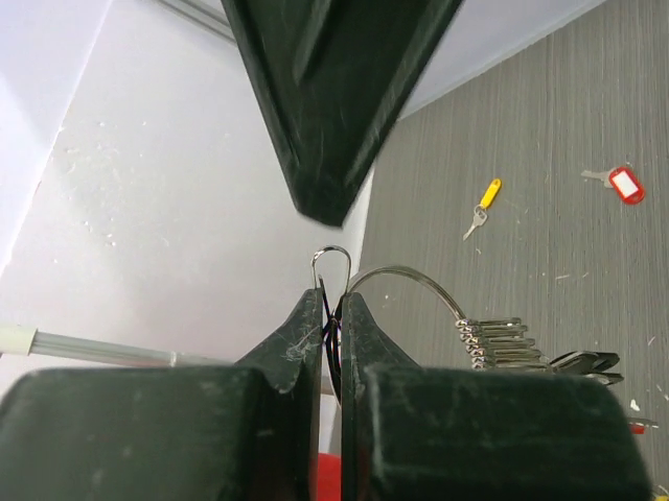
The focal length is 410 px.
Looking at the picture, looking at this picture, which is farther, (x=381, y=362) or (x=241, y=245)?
(x=241, y=245)

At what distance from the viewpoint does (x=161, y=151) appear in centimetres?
69.9

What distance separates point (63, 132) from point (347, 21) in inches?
27.56

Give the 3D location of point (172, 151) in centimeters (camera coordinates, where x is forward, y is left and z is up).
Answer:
(71.0, 28.2, 17.5)

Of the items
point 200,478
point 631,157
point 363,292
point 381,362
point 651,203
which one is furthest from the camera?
point 363,292

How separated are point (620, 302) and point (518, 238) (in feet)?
0.50

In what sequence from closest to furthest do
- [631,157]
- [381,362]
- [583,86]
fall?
1. [381,362]
2. [631,157]
3. [583,86]

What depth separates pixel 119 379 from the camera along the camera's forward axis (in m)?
0.04

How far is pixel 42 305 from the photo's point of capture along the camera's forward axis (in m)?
0.59

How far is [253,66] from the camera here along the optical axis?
86mm

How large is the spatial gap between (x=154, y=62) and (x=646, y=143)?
740mm

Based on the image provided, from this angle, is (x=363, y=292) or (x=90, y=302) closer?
(x=90, y=302)

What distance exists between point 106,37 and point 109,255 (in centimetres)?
36.4

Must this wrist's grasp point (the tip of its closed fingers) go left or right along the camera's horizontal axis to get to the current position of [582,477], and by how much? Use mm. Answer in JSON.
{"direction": "right", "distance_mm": 21}

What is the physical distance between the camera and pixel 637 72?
0.48 metres

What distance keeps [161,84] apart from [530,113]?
0.61m

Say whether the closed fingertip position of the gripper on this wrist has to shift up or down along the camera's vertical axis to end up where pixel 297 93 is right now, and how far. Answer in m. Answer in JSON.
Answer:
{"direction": "up", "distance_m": 0.051}

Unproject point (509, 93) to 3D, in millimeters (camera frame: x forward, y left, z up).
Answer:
(636, -273, 249)

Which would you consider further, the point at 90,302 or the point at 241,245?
the point at 241,245

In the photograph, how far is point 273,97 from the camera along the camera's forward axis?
89 mm

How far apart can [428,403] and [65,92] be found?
78.1 centimetres

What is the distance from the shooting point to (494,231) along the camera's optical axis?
58.7cm

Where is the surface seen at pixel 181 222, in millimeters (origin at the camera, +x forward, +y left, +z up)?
(705, 265, 51)

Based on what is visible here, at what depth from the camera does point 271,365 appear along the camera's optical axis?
0.08m

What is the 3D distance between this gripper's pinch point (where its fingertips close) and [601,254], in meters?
0.43

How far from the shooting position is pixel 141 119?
0.69m

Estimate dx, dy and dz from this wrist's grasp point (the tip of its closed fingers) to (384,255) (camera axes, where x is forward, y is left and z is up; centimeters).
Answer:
(64.6, -9.7, 1.1)
